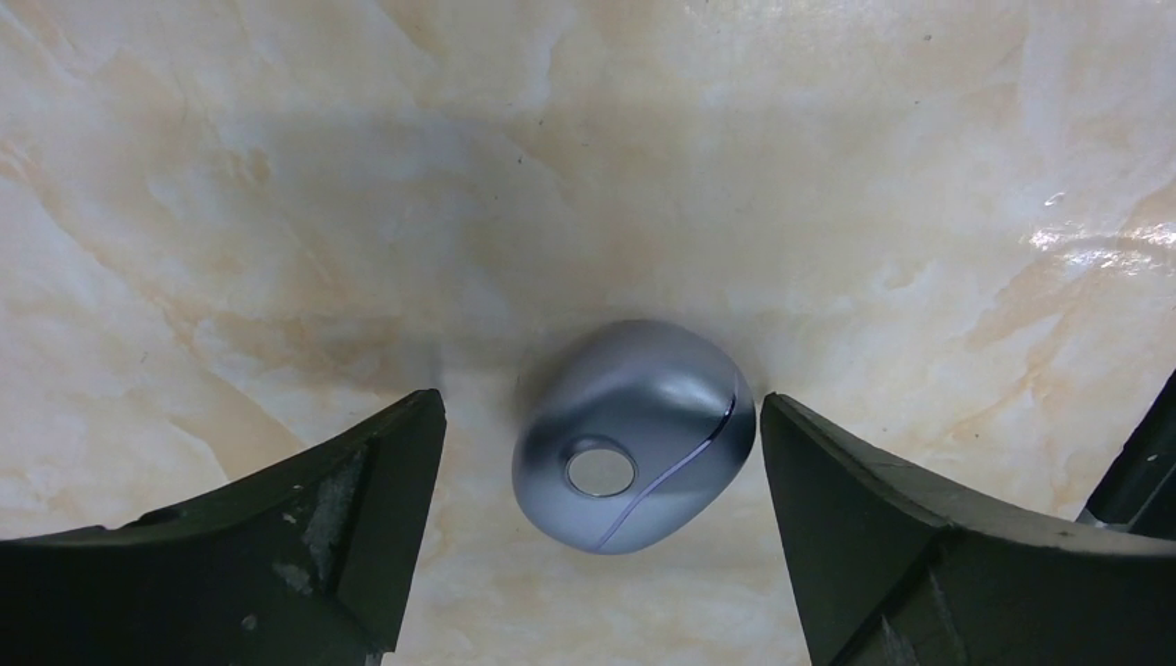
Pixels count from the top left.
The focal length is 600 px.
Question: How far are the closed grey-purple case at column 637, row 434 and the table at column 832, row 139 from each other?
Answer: 7.3 cm

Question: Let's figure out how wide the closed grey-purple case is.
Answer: 4.7 cm

